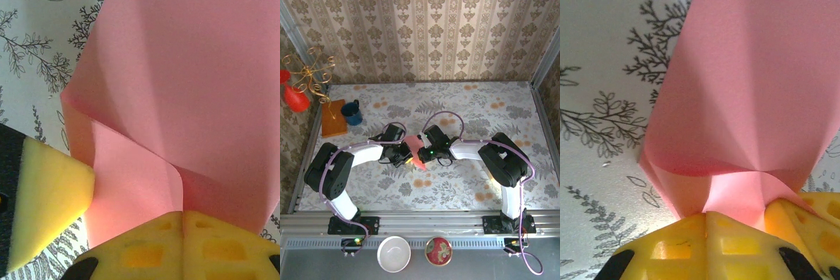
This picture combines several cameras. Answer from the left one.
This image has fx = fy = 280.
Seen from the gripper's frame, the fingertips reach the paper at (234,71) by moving 1.7 centimeters to the right, 4.8 centimeters up and 2.1 centimeters forward.
